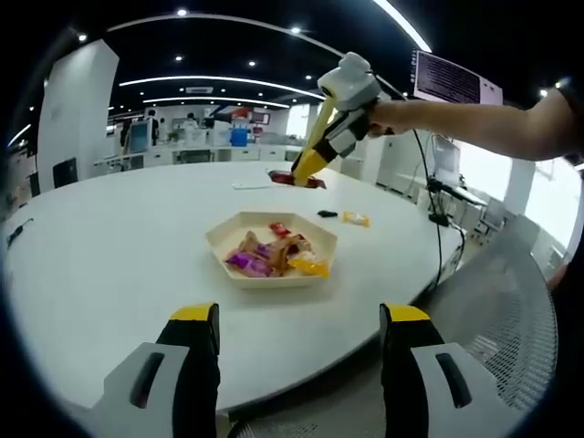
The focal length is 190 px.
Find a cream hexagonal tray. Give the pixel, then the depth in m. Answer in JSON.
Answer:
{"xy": [219, 239], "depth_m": 0.304}

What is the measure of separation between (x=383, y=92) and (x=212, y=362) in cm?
515.9

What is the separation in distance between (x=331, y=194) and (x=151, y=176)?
81.0cm

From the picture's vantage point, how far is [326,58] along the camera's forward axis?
9.275 feet

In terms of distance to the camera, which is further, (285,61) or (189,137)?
(285,61)

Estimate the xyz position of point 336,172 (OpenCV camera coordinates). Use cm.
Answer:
(23.7, -31.5, 120.1)

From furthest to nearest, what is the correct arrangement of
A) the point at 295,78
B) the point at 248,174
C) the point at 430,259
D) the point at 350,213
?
the point at 295,78, the point at 248,174, the point at 350,213, the point at 430,259

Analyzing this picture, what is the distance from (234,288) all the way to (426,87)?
1.110m

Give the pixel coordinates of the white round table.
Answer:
[109, 246]

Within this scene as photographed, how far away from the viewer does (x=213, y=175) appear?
76.0cm

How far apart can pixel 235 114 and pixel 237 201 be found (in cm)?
596.4

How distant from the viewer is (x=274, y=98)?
16.742 ft

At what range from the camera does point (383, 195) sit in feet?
2.772

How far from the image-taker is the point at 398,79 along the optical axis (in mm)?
2849

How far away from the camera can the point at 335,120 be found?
25.6 cm

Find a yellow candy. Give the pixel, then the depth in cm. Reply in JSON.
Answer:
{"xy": [354, 219], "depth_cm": 48.7}

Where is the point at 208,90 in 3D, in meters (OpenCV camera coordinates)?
(-2.868, -4.134, 4.545)

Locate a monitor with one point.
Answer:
(454, 84)

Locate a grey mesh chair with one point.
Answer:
[497, 310]

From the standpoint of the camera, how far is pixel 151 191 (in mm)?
511

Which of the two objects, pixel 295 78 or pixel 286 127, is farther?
pixel 286 127

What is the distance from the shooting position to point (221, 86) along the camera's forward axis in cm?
450.0

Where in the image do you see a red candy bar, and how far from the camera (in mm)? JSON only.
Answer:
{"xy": [308, 182], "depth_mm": 276}
